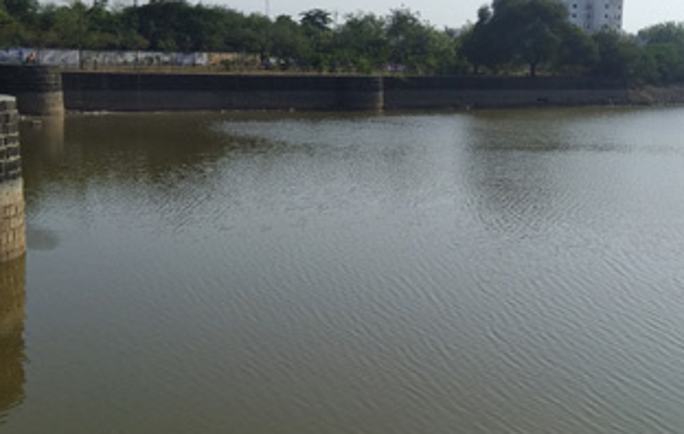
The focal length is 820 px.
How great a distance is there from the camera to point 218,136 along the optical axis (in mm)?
40521

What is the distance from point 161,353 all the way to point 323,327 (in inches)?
104

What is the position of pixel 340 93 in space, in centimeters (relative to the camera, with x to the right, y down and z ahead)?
(-9, -960, 6271)

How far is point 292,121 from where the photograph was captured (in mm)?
52145

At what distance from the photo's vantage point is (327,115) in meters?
59.1

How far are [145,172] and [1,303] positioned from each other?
14.8 metres

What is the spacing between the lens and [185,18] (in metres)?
73.9

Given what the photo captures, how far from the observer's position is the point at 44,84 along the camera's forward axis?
149 ft

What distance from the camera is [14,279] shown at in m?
14.9

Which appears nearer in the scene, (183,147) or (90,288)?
(90,288)

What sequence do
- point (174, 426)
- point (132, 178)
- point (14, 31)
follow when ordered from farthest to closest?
point (14, 31), point (132, 178), point (174, 426)

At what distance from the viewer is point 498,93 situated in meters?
73.8

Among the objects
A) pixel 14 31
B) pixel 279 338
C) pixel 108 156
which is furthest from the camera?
pixel 14 31

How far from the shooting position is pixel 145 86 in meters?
53.7

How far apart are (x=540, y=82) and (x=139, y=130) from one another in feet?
154

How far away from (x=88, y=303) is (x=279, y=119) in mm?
40532

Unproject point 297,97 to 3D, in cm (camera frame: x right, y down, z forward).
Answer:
(-339, -904, 6125)

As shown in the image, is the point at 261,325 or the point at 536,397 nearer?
the point at 536,397

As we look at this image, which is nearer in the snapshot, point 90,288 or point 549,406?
point 549,406

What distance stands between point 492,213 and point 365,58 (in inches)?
2284

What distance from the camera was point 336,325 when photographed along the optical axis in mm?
13149

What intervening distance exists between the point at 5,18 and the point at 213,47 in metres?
20.0

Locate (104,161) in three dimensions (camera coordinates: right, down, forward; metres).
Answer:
(-8.82, -2.09, 30.23)
